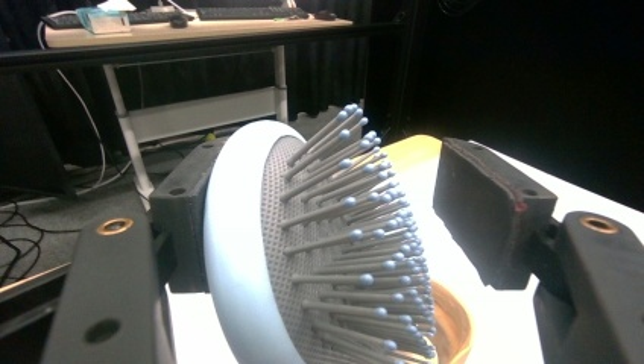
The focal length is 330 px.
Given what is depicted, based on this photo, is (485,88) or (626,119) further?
(485,88)

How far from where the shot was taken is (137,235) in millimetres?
68

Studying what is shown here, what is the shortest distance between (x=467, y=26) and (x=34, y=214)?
197.8cm

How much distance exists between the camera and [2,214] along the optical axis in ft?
4.747

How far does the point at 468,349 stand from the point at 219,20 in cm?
137.4

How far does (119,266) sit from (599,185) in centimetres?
132.7

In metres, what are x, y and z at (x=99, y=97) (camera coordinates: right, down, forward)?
(-0.934, -0.355, 1.369)

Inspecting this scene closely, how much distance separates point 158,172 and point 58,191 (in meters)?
0.488

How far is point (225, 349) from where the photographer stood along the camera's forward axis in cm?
25.1

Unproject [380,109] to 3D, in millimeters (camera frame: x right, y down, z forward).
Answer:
(274, -344, 1562)

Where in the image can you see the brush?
[334, 251]

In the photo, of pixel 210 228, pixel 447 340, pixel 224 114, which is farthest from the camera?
pixel 224 114

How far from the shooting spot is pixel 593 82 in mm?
971

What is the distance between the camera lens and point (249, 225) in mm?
76

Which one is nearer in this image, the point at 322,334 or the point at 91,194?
the point at 322,334

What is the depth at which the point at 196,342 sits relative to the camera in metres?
0.255

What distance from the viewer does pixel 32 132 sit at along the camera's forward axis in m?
1.150

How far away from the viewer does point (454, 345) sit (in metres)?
0.194
